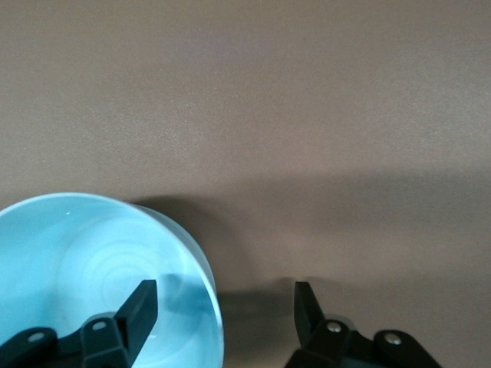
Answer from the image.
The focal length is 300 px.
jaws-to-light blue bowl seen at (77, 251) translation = Left 7.8 centimetres, up 2.6 centimetres, back 0.6 centimetres
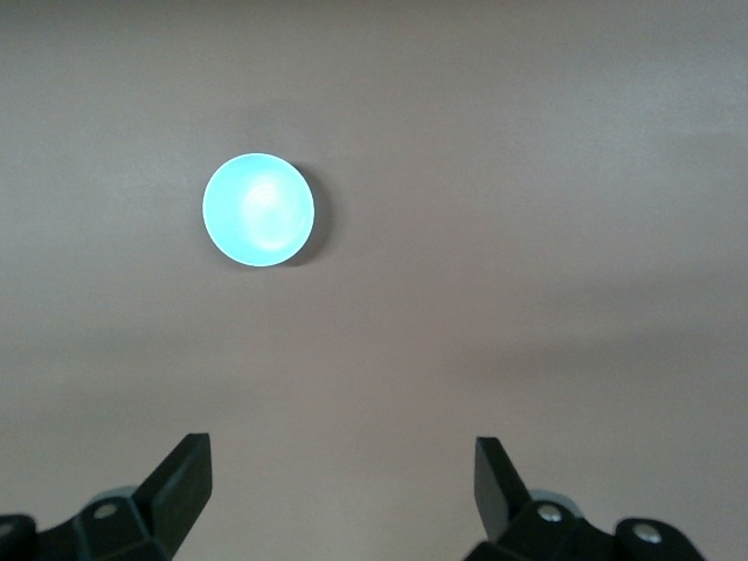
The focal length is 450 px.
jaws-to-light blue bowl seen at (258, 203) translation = Left 12.0 centimetres, up 10.7 centimetres, forward 36.7 centimetres
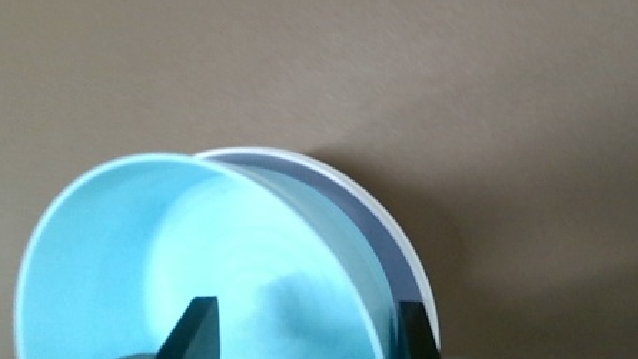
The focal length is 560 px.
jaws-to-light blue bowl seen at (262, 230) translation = Left 1.8 centimetres, up 2.1 centimetres, forward 2.7 centimetres
